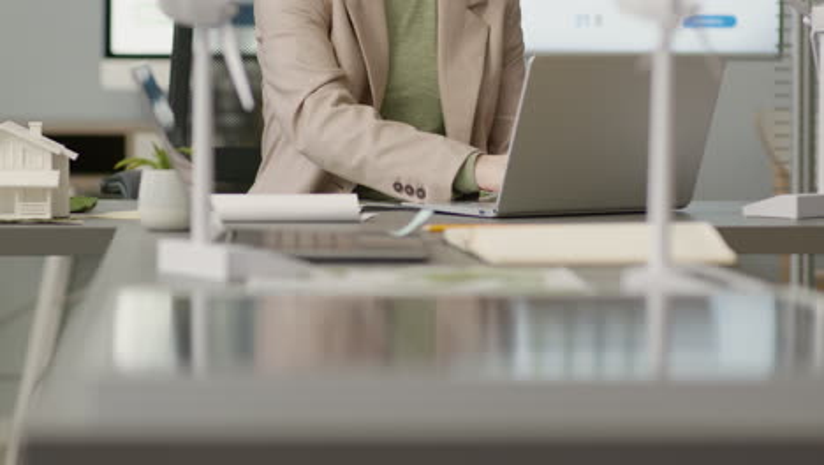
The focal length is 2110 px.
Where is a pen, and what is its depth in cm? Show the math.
Location: (455, 226)
Opposite edges: (425, 228), (499, 224)
Apparent size = √((499 - 425)² + (228 - 224)²) = 74 px
True size ≈ 8.3 cm
Distance from the camera = focal length × true size / apparent size = 2110 × 8.3 / 74 = 236.7 cm
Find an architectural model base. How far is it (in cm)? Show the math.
Location: (224, 261)
Opposite edges: (157, 256), (309, 268)
Apparent size = √((309 - 157)² + (268 - 256)²) = 152 px
True size ≈ 13.4 cm
Distance from the camera = focal length × true size / apparent size = 2110 × 13.4 / 152 = 186.0 cm
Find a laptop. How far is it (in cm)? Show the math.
Location: (595, 136)
Opposite edges: (423, 206), (719, 83)
Apparent size = √((719 - 423)² + (206 - 83)²) = 321 px
True size ≈ 39.1 cm
Distance from the camera = focal length × true size / apparent size = 2110 × 39.1 / 321 = 257.0 cm
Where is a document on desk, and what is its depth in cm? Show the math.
Location: (588, 243)
Opposite edges: (444, 236), (736, 258)
Apparent size = √((736 - 444)² + (258 - 236)²) = 293 px
True size ≈ 28.5 cm
Distance from the camera = focal length × true size / apparent size = 2110 × 28.5 / 293 = 205.2 cm
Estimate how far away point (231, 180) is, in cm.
372.2
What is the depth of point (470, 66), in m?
3.47
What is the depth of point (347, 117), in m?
3.13
